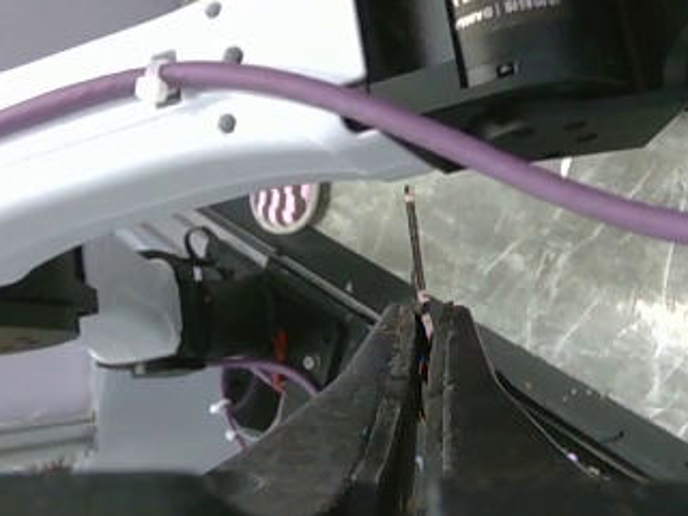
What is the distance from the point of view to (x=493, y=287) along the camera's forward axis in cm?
53.3

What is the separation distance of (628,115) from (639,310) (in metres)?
0.27

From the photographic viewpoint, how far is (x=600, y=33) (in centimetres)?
19.6

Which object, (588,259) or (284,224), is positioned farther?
(284,224)

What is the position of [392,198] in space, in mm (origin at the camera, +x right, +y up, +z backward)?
(36, 43, -608)

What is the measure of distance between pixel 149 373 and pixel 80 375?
403mm

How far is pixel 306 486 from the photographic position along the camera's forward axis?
74mm

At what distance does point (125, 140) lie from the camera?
0.811 ft

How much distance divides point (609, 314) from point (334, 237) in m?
0.25

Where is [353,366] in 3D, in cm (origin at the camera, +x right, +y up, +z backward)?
(0.2, -1.4, -11.3)

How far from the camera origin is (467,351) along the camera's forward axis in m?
0.12

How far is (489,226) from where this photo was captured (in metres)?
0.54

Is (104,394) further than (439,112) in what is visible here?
Yes

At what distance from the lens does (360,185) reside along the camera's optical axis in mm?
635

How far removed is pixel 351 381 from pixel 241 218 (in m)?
0.67

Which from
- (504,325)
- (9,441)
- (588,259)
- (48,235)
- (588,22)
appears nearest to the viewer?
(588,22)

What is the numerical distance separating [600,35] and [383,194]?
0.42 metres

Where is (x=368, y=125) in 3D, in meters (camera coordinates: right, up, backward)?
(0.007, 0.034, -0.219)

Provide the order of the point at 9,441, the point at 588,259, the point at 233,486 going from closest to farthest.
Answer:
the point at 233,486 → the point at 588,259 → the point at 9,441

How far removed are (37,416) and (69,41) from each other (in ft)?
1.36

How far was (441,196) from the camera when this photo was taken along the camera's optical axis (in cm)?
56.8

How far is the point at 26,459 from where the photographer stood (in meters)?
0.95

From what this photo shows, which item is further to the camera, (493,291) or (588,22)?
(493,291)
